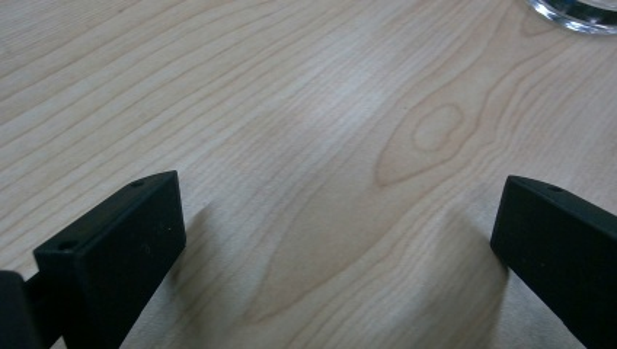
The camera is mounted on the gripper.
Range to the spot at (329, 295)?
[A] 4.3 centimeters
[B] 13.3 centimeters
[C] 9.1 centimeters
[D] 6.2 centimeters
[C] 9.1 centimeters
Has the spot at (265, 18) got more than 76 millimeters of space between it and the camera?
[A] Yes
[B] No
[A] Yes
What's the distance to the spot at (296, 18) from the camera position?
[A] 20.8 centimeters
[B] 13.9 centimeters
[B] 13.9 centimeters
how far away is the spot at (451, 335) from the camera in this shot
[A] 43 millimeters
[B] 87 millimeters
[B] 87 millimeters
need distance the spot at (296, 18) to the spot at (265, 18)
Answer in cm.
1.4 centimeters
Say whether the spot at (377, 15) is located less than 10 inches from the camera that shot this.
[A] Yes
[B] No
[A] Yes
